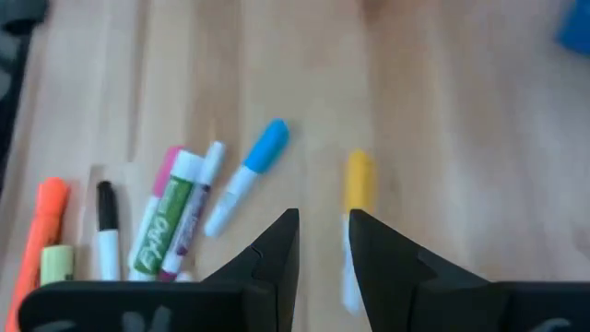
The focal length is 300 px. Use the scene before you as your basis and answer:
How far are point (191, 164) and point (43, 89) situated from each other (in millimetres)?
198

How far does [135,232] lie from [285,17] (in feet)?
0.622

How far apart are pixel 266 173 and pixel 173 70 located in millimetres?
120

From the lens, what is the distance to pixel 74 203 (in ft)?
0.769

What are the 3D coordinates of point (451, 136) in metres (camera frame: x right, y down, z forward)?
(0.088, -0.018, 0.169)

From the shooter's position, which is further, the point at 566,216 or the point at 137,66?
the point at 137,66

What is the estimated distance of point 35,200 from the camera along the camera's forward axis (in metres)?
0.247

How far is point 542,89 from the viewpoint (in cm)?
16.1

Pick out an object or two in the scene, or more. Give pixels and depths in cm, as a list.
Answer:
- yellow marker (359, 183): 16.7 cm

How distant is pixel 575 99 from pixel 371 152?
10.8cm

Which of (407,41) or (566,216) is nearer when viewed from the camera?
(566,216)

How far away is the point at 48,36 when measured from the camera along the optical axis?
290mm

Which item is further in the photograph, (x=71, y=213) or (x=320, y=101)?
(x=71, y=213)

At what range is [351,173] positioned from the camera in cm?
17.0

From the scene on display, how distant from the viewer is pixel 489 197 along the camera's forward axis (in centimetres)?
15.7

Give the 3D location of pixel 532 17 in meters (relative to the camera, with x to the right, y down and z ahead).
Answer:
(0.136, -0.087, 0.171)

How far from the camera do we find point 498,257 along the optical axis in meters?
0.150

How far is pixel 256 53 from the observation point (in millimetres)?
218
